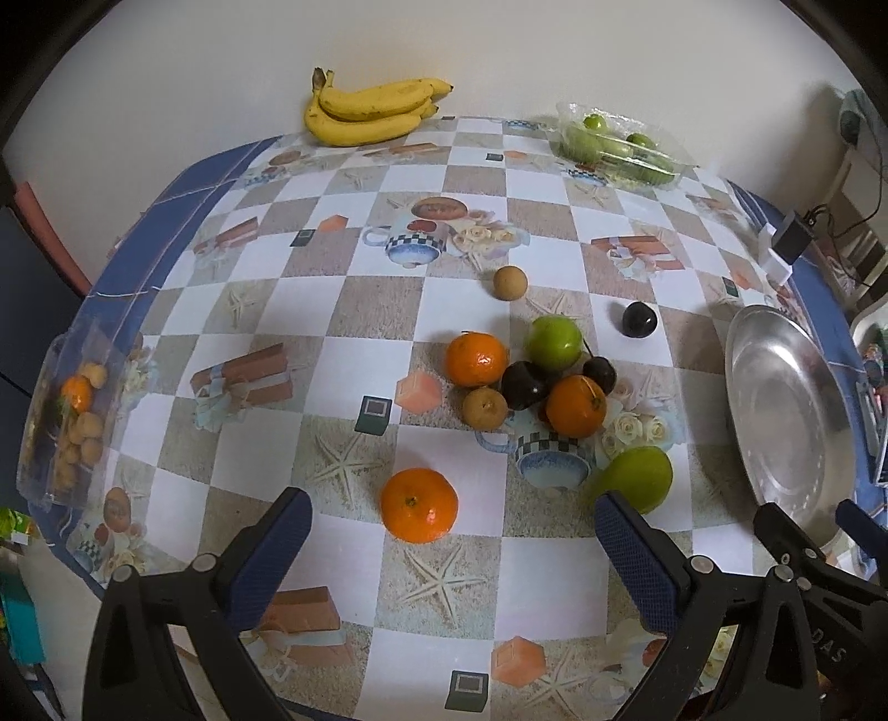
1. Estimate the real-world distance between the green apple near (553, 344) and the orange near (417, 502). (in centimetres) A rough figure will do.
About 11 cm apart.
2. How far does the camera sit from the orange near (417, 502) (centimetres)? A rough figure will do.
Estimated at 16 cm.
3. For my lab report, what is the width of the orange near (417, 502) (centimetres)? A rough figure will do.
Maybe 4 cm.
4. Compute the depth of the green apple near (553, 344) in camera coordinates. (in centimetres) A rough figure will do.
It's 18 cm away.
